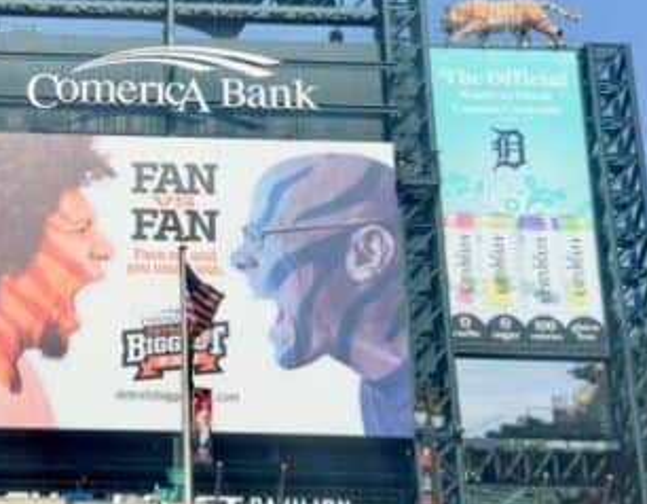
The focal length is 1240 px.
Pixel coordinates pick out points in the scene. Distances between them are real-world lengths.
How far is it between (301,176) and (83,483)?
2198 centimetres

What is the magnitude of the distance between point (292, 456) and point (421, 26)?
27.9 m

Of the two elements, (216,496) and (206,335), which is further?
(216,496)

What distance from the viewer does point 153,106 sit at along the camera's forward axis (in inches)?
2972

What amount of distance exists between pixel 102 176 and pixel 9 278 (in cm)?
811

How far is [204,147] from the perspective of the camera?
7212 cm

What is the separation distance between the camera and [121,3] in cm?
7902

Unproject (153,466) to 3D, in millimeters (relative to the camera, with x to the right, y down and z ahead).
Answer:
(-9988, 12642, 72465)

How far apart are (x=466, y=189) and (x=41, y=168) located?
25333 mm

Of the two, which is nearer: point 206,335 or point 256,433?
point 206,335

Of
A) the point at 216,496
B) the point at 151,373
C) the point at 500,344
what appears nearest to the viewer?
the point at 151,373

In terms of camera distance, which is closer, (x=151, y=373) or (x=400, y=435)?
(x=151, y=373)

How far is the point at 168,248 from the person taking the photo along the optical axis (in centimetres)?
6922

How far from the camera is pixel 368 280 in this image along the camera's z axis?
71.8 metres

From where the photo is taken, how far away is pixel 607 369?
7723 centimetres

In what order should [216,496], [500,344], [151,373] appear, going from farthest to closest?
[500,344]
[216,496]
[151,373]

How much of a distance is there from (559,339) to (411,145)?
14.6 m

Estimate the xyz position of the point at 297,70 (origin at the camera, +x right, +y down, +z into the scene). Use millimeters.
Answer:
(-1735, -11532, 79899)

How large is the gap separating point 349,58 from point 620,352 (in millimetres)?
24587

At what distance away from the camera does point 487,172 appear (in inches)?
3024

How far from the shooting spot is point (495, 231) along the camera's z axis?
7593 cm

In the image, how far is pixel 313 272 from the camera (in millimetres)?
71116

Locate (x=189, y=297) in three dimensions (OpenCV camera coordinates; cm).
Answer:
(-302, 102, 2785)
